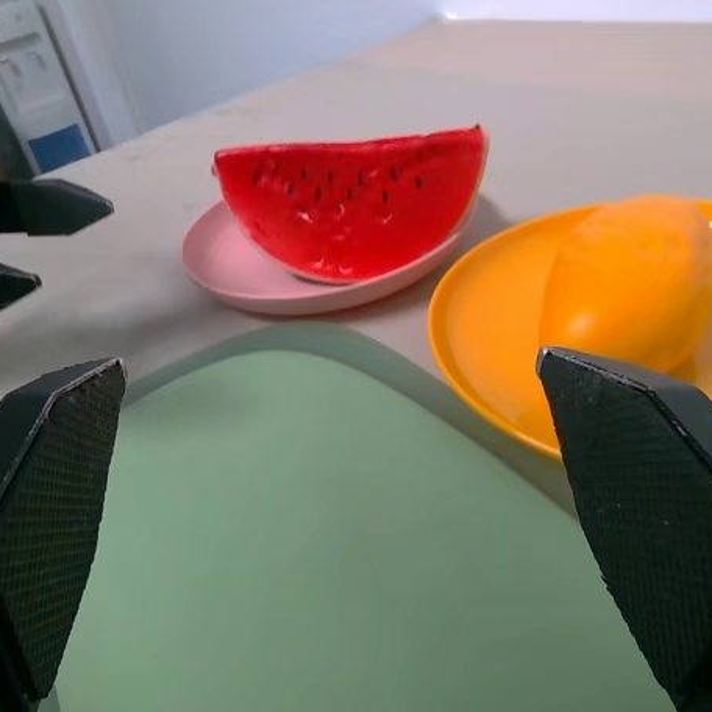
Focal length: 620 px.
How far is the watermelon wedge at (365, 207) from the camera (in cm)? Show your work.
Actual size: about 13.3 cm
Opposite edges: (236, 220), (474, 198)
Size in pixels = sqrt((474 - 236)^2 + (220 - 198)^2) = 239 px
Depth = focal length * actual size / size in pixels = 620 * 13.3 / 239 = 34.5 cm
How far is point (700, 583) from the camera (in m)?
0.064
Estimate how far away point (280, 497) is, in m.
0.246
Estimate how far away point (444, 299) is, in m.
0.284
